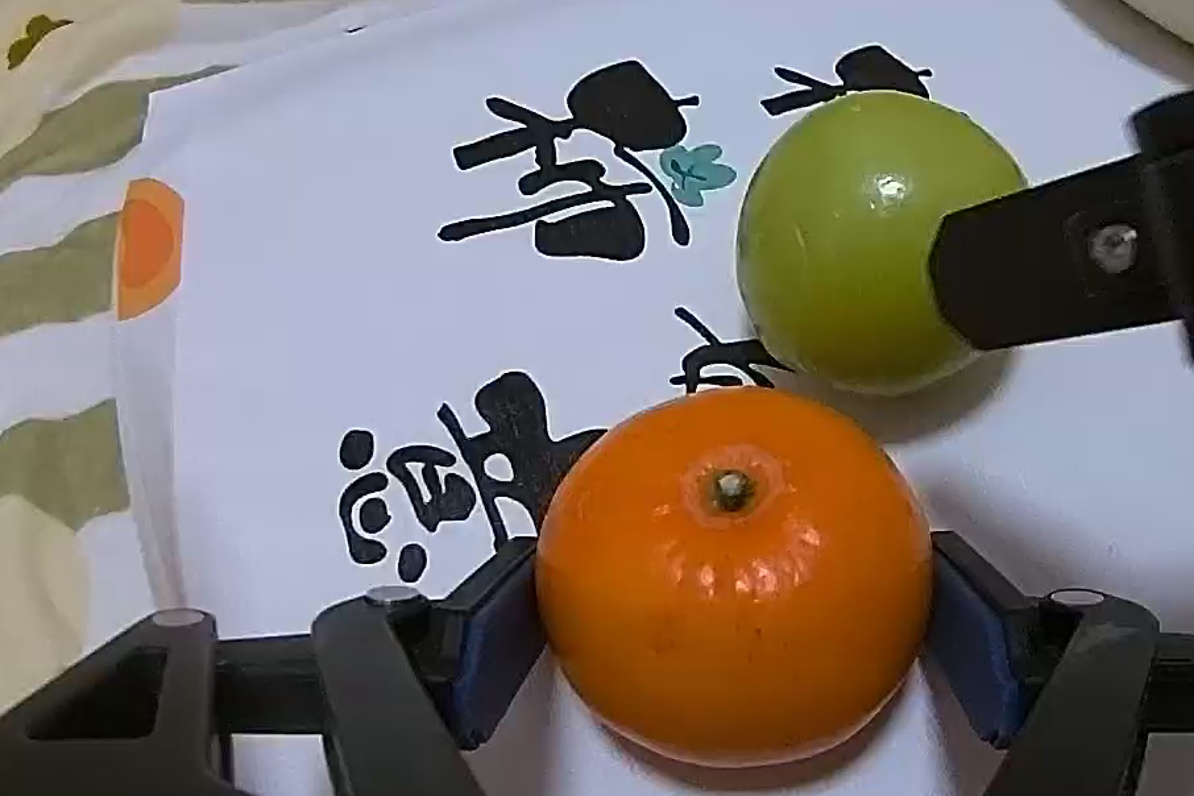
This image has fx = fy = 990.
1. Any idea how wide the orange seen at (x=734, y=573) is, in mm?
54
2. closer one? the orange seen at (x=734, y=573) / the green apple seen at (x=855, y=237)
orange
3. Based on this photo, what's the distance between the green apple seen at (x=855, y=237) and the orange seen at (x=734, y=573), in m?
0.064
